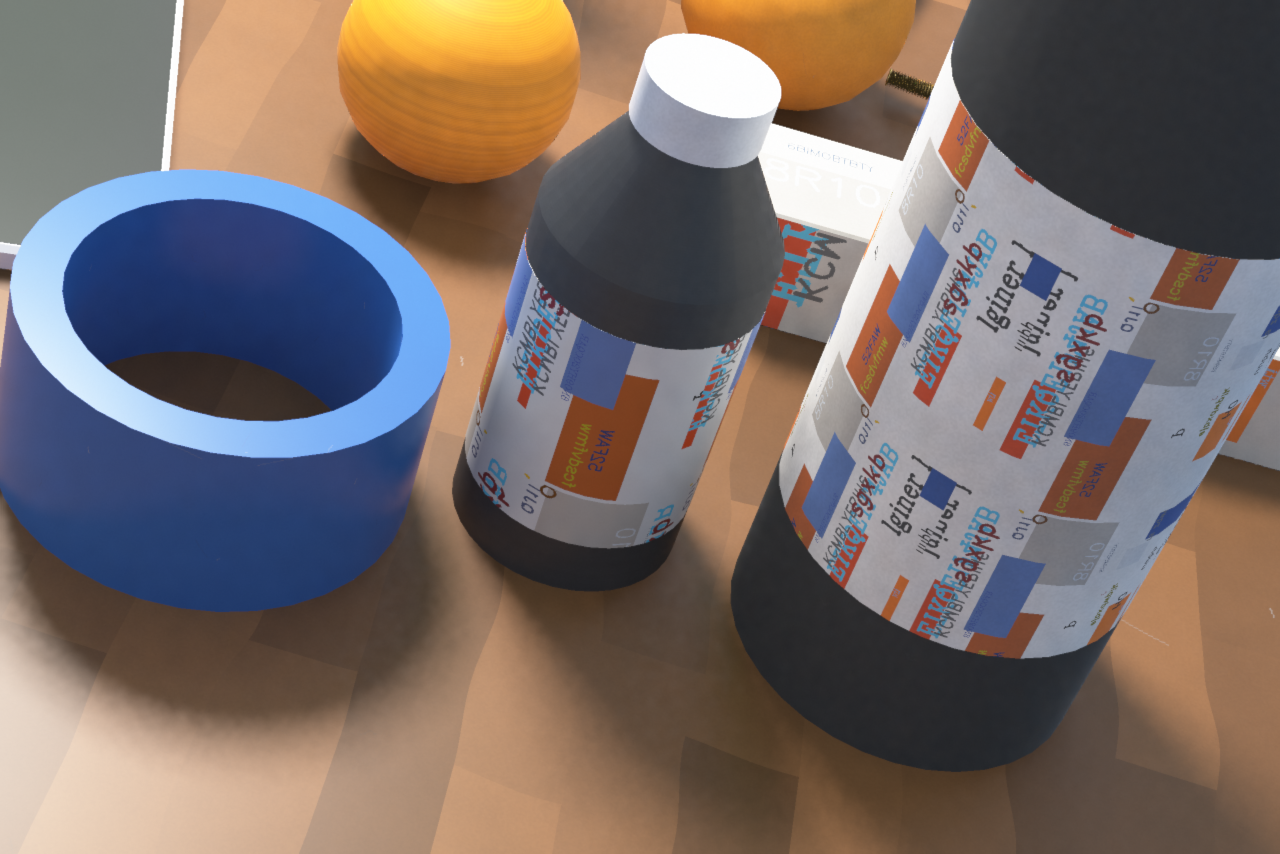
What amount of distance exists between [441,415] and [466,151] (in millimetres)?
83

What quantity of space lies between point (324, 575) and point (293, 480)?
0.120 ft

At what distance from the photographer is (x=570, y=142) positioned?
0.699m

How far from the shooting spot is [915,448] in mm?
499

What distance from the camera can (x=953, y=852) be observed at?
0.533m

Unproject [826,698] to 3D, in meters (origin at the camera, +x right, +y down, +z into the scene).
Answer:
(0.043, 0.062, 0.545)

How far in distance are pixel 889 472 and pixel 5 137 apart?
25.9 cm

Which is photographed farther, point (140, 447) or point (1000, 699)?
point (1000, 699)

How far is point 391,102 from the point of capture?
0.632 metres

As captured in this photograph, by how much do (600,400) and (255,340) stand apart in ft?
0.354

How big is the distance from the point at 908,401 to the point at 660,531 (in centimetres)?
8.7

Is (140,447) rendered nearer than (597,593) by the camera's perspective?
Yes

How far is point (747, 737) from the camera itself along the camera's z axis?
1.779ft

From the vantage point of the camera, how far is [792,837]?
524mm

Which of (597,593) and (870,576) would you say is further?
(597,593)

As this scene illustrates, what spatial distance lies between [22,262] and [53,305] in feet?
0.050

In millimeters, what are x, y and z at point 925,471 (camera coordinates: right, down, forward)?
(60, 9, 499)

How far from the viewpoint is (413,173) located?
656 millimetres

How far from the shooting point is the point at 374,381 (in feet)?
1.852

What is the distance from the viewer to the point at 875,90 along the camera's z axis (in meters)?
0.767

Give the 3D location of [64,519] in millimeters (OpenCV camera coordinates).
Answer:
(-126, 20, 519)
